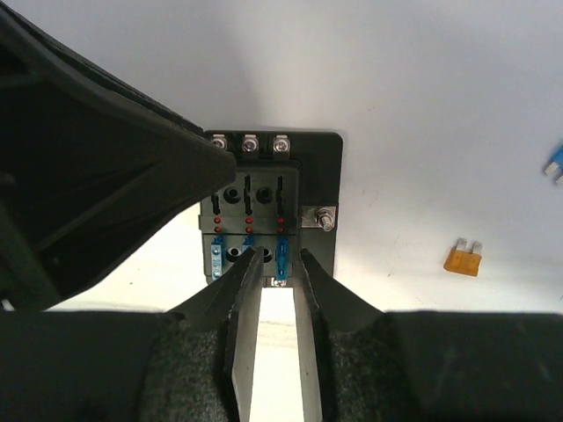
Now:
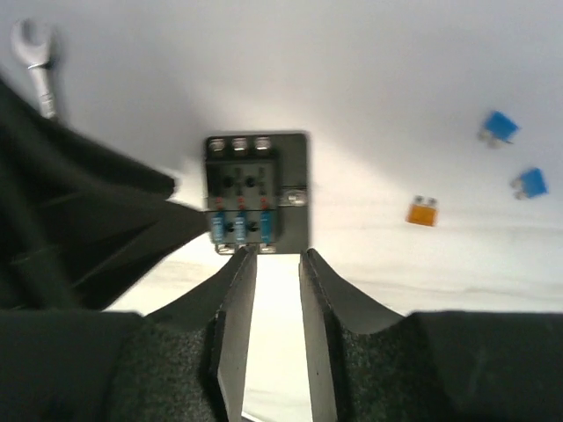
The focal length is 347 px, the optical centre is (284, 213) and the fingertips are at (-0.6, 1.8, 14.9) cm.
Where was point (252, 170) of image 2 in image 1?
[267, 179]
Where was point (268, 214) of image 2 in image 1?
[286, 241]
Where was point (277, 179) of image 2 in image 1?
[300, 194]
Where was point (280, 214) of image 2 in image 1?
[300, 240]
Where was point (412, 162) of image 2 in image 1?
[459, 196]
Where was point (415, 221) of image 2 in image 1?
[453, 268]
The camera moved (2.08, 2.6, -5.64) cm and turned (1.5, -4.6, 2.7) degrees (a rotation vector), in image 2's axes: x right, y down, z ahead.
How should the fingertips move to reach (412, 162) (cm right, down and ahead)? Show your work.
Same point in image 1: (459, 196)
Lens distortion: small
With the camera's turn undone = (459, 196) rotated by (-1.5, 4.6, -2.7) degrees = (494, 195)
Disparity in x = 494 - 412 = 82 px
Pixels from centre = 494 - 284 = 210 px
Depth = (focal length * move right - pixels from centre * move ahead) / disparity = (347 * 2.08 - 210 * (-5.64)) / 82 = (721.76 - (-1184.4)) / 82 = 1906.16 / 82 = 23.2 cm
Right of the camera = (x - centre x) * depth / focal length = (412 - 284) * 23.2 / 347 = 8.6 cm
Down from the camera = (y - centre y) * depth / focal length = (162 - 213) * 23.2 / 347 = -3.4 cm
From the fingertips = (right, down, depth) - fingertips = (8.6, -3.4, 23.2) - (-0.6, 1.8, 14.9) = (9.2, -5.2, 8.3) cm
Between the fingers? no
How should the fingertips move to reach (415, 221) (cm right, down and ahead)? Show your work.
Same point in image 1: (453, 268)
Lens distortion: small
With the camera's turn undone = (453, 268) rotated by (-1.5, 4.6, -2.7) degrees = (493, 271)
Disparity in x = 493 - 415 = 78 px
Pixels from centre = 493 - 284 = 209 px
Depth = (focal length * move right - pixels from centre * move ahead) / disparity = (347 * 2.08 - 209 * (-5.64)) / 78 = (721.76 - (-1178.76)) / 78 = 1900.52 / 78 = 24.4 cm
Right of the camera = (x - centre x) * depth / focal length = (415 - 284) * 24.4 / 347 = 9.2 cm
Down from the camera = (y - centre y) * depth / focal length = (221 - 213) * 24.4 / 347 = 0.6 cm
From the fingertips = (right, down, depth) - fingertips = (9.2, 0.6, 24.4) - (-0.6, 1.8, 14.9) = (9.8, -1.2, 9.5) cm
Between the fingers? no
